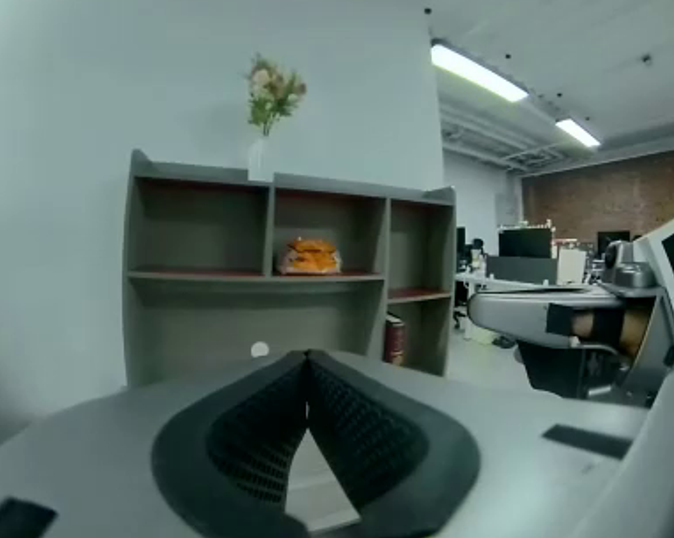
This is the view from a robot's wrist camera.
Q: how far away is the spot at (x=289, y=59) from the camera in this shot
Report lengths in cm. Leave out the unit.
A: 66
Q: How far from the camera would you say the spot at (x=241, y=448) is? Report lengths in cm. Leave out the unit.
A: 7
Q: Does the spot at (x=363, y=452) lie farther from the camera than the spot at (x=444, y=32)?
A: No.
Q: What's the straight distance from the spot at (x=460, y=345) over to the spot at (x=363, y=452)? Report lengths in cm. Leave out the unit.
A: 320
Q: Is the spot at (x=289, y=377) in excess of 21 cm from the lens?
A: No.
Q: In this image, which is closer: the spot at (x=411, y=262) or the spot at (x=460, y=345)?
A: spot at (x=411, y=262)
